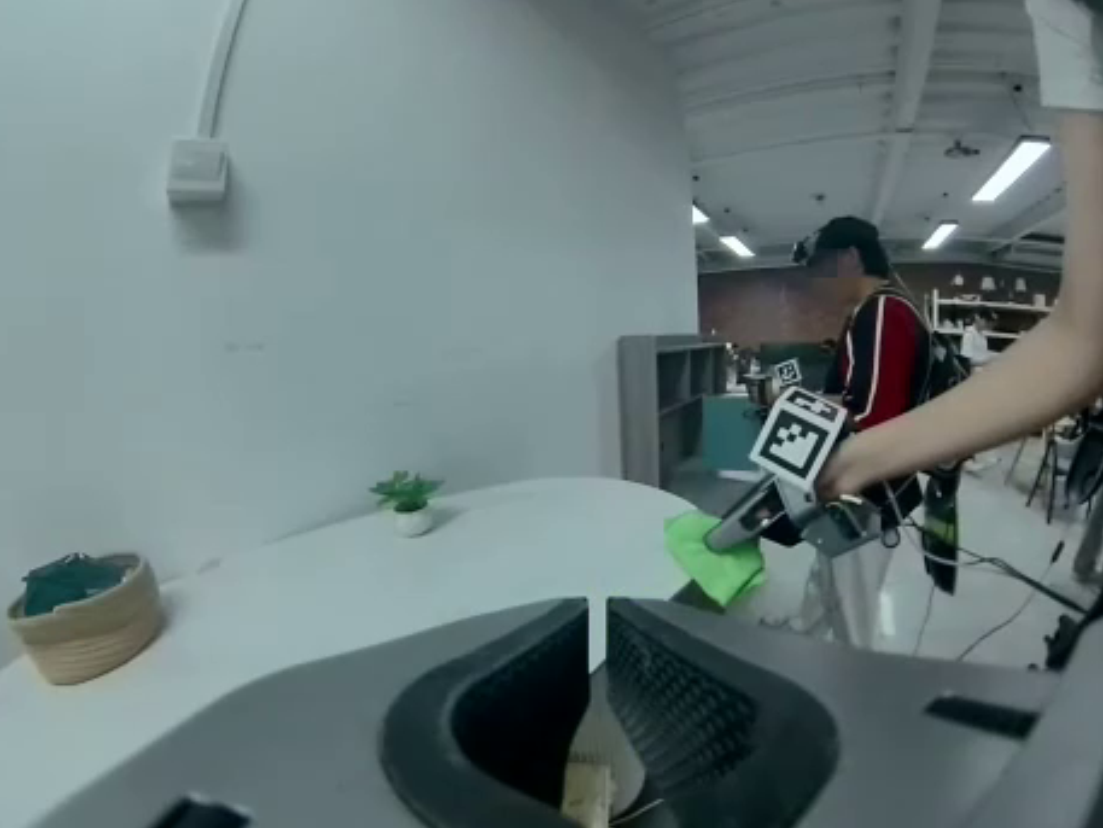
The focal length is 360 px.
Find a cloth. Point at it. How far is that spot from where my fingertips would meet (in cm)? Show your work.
Where the fingertips would meet: pixel (613, 581), depth ~ 11.0 cm
Cloth: pixel (713, 563), depth ~ 39.0 cm
Forward = object depth - fingertip depth = 39.0 - 11.0 = 28.0 cm
Right of the fingertips ~ 13.6 cm
Down from the fingertips ~ 12.0 cm
Distance = sqrt(forward**2 + right**2 + down**2) = sqrt(28.0**2 + 13.6**2 + 12.0**2) = 33.4 cm
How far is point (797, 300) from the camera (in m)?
4.494
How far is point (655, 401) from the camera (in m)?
1.227
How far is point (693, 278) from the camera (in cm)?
183.0
